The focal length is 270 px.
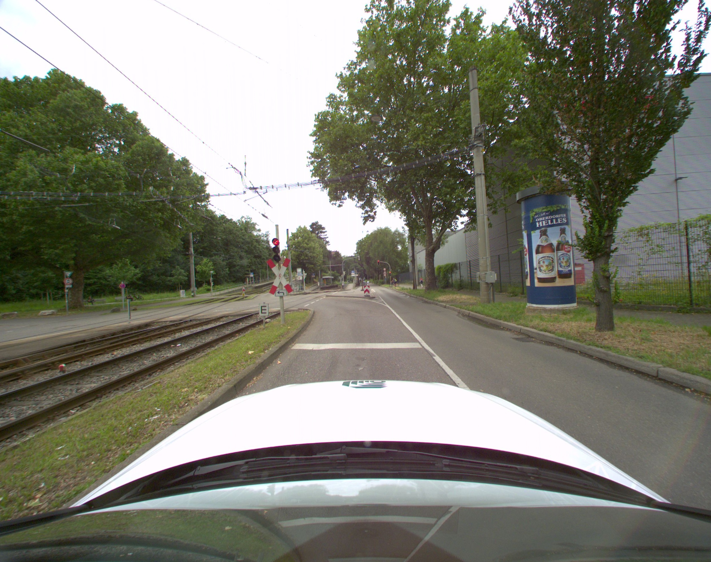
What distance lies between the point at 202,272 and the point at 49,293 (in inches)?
824

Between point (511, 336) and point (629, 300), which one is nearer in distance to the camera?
point (511, 336)

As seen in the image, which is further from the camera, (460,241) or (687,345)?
(460,241)

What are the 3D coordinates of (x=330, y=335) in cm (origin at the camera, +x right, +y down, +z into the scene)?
(-84, 155, 744)

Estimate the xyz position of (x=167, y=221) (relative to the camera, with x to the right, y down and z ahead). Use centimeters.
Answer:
(-2064, -606, 2841)

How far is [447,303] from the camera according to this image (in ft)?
51.3

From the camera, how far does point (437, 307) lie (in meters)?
15.1

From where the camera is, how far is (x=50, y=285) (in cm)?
3452

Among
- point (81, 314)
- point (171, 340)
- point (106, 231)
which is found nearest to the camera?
point (171, 340)

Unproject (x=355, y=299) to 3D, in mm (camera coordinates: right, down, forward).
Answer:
(-382, 1658, 22452)

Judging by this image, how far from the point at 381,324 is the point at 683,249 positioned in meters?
9.42

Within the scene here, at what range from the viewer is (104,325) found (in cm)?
1344

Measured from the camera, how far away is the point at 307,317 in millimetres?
10501

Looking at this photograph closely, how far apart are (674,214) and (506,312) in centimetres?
1557

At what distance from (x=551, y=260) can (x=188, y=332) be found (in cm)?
1319

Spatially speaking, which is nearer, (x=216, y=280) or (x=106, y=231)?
(x=106, y=231)

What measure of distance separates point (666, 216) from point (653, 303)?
12.2 metres

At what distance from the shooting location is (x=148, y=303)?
3375 cm

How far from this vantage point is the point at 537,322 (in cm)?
750

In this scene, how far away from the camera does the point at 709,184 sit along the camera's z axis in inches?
626

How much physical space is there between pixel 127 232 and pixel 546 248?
35088 mm

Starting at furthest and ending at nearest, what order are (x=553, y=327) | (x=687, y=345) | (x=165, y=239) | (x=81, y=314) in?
(x=165, y=239)
(x=81, y=314)
(x=553, y=327)
(x=687, y=345)

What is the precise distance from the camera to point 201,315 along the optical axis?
1567 cm
